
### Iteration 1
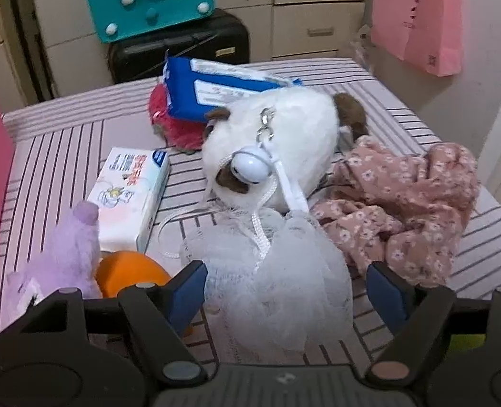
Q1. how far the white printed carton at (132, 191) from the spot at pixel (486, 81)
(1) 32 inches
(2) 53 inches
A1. 1

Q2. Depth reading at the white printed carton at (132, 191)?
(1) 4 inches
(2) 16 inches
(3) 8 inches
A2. 3

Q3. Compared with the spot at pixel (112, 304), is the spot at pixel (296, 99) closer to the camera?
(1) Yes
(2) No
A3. 2


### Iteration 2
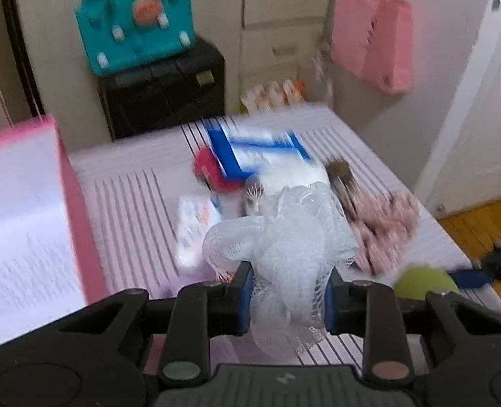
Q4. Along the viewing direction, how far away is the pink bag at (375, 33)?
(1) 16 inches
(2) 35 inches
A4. 2

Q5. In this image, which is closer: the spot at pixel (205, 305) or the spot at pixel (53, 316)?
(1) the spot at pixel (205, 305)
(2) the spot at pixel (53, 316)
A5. 1

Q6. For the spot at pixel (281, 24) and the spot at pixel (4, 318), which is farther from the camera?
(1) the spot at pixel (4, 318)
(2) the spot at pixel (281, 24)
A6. 2


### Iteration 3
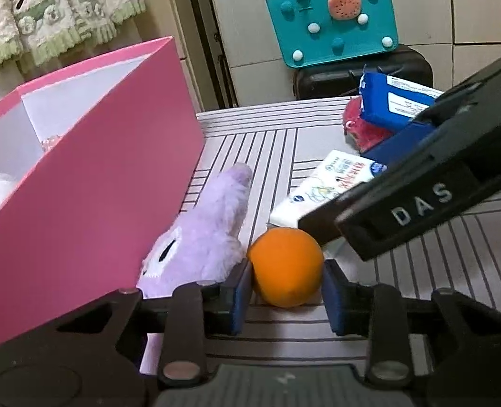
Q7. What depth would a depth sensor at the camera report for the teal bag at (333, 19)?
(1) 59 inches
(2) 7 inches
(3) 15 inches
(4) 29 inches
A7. 4

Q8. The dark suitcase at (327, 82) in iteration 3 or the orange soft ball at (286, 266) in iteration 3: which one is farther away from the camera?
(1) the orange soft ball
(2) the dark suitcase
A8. 2

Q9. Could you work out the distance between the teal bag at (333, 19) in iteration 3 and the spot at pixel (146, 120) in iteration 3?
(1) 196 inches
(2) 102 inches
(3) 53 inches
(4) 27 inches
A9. 4

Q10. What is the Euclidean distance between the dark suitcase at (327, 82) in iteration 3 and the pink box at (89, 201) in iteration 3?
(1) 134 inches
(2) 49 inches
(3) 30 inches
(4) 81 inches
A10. 3

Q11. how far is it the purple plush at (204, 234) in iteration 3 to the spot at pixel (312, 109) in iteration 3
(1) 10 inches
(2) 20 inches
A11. 1

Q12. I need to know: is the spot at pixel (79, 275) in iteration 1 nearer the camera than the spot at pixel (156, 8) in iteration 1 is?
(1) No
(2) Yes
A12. 2

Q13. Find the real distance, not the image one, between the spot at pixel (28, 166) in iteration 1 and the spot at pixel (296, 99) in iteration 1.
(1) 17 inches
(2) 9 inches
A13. 2

